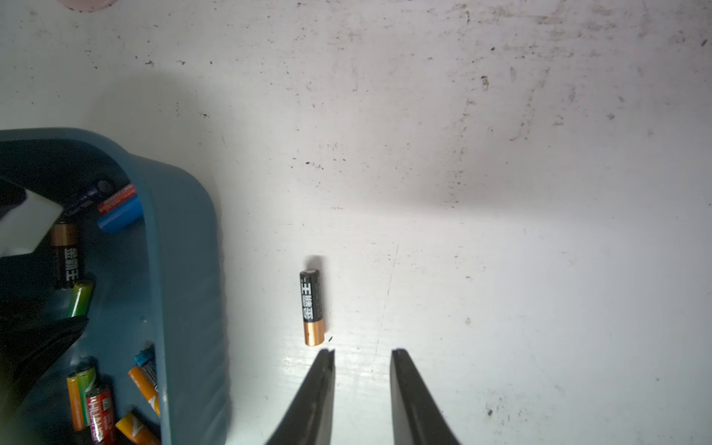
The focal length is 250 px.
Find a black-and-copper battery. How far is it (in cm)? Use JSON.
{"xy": [312, 309], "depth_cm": 17.1}
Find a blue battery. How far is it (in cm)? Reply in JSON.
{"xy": [129, 210], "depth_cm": 18.0}
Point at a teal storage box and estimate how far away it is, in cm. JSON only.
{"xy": [152, 266], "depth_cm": 12.6}
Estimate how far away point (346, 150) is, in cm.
17.5
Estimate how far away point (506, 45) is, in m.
0.161
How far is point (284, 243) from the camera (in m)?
0.184
